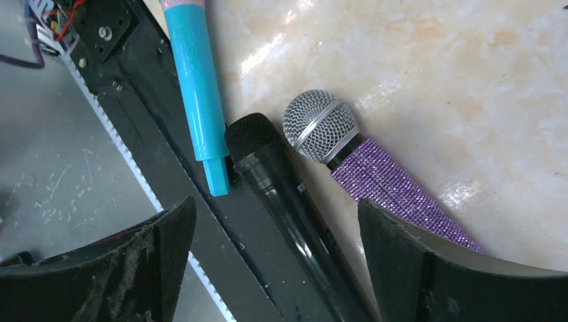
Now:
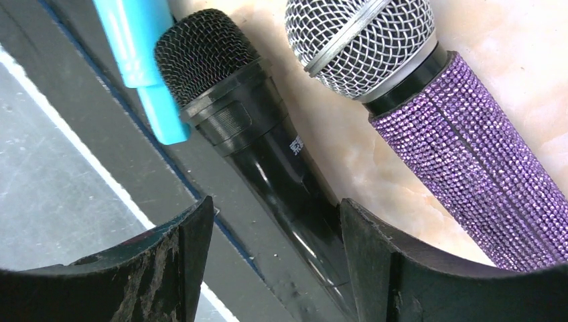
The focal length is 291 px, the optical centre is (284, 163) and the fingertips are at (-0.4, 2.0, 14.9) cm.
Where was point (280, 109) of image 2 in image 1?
[292, 166]
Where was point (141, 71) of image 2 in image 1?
[206, 151]
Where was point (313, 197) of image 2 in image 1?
[311, 221]
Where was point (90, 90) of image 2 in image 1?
[170, 165]
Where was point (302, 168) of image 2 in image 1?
[304, 202]
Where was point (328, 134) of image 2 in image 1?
[316, 188]
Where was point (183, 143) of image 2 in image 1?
[225, 196]
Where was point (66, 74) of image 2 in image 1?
[157, 156]
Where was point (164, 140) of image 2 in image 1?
[214, 193]
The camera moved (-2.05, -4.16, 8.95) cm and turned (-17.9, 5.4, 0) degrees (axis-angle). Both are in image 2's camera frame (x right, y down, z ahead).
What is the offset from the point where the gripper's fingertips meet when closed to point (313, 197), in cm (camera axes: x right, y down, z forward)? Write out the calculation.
Same point in image 1: (311, 221)
Lens distortion: small
With the camera's turn undone = (311, 221) rotated by (17.9, -5.4, 0) degrees = (283, 129)
Parallax in y = 129 - 197 = -68 px
Pixels from centre = 129 - 163 = -34 px
Depth = (focal length * move down - pixels from centre * move ahead) / parallax = (291 * (-4.16) - (-34) * 8.95) / (-68) = (-1210.56 - (-304.3)) / (-68) = -906.26 / (-68) = 13.3 cm
Right of the camera = (x - centre x) * depth / focal length = (313 - 284) * 13.3 / 291 = 1.3 cm
Down from the camera = (y - centre y) * depth / focal length = (197 - 163) * 13.3 / 291 = 1.6 cm
Offset = (right, down, depth) - fingertips = (1.3, 1.6, 13.3) - (-0.4, 2.0, 14.9) = (1.7, -0.4, -1.6) cm
Between the fingers? maybe
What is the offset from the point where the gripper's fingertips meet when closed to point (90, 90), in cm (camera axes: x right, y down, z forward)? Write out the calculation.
Same point in image 1: (170, 165)
Lens distortion: small
With the camera's turn undone = (170, 165) rotated by (17.9, -5.4, 0) degrees = (130, 69)
Parallax in x = 130 - 90 = 40 px
Pixels from centre = 130 - 284 = -154 px
Depth = (focal length * move right - pixels from centre * move ahead) / parallax = (291 * (-2.05) - (-154) * 8.95) / 40 = (-596.55 - (-1378.3)) / 40 = 781.75 / 40 = 19.5 cm
Right of the camera ≈ -13.1 cm
Down from the camera ≈ -5.0 cm
Offset = (right, down, depth) - fingertips = (-13.1, -5.0, 19.5) - (-0.4, 2.0, 14.9) = (-12.7, -7.0, 4.6) cm
Between the fingers? no
